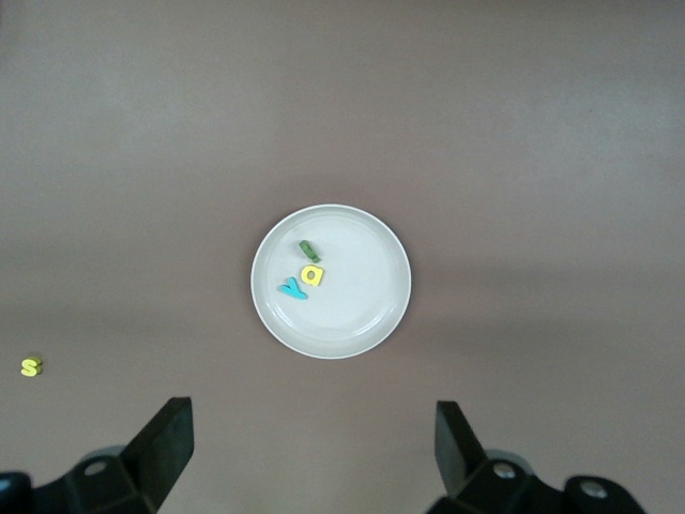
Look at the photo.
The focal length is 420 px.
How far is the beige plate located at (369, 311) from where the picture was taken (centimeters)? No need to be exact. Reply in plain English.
In this image, the depth of the beige plate located at (369, 311) is roughly 54 cm.
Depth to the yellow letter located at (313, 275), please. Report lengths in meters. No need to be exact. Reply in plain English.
Looking through the camera, the yellow letter located at (313, 275) is about 0.53 m away.
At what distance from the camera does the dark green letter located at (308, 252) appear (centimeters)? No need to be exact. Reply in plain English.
In this image, the depth of the dark green letter located at (308, 252) is roughly 52 cm.
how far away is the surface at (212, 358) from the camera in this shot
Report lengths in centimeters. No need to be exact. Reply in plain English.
The camera is separated from the surface at (212, 358) by 56 cm.
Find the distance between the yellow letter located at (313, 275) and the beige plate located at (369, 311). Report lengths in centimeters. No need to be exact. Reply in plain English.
The yellow letter located at (313, 275) and the beige plate located at (369, 311) are 9 cm apart.
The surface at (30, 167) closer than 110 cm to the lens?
Yep.
